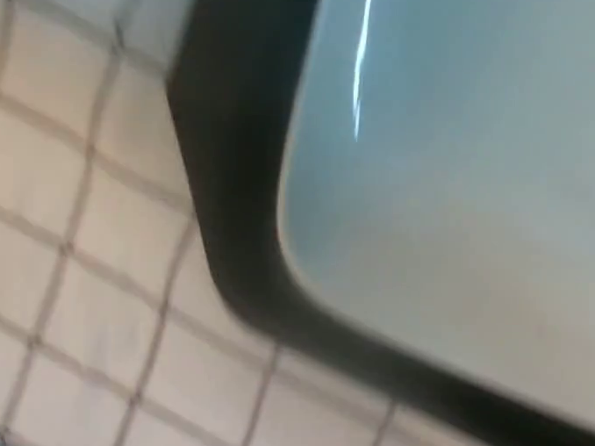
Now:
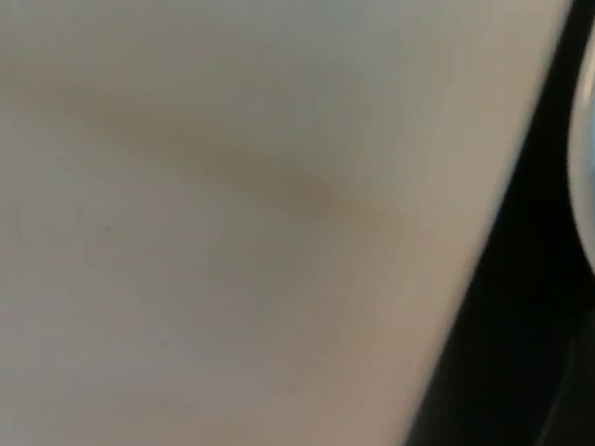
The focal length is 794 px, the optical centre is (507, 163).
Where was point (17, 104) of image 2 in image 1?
out of view
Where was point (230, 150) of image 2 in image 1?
out of view
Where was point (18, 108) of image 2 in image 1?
out of view
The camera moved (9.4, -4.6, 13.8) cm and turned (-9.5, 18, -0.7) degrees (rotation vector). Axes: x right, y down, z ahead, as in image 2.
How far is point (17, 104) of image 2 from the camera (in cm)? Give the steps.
In image 1: out of view, so can't triangulate
Depth by eye ≈ 12.6 cm
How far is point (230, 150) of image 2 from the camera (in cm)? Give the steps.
In image 1: out of view, so can't triangulate
Depth by eye ≈ 13.2 cm
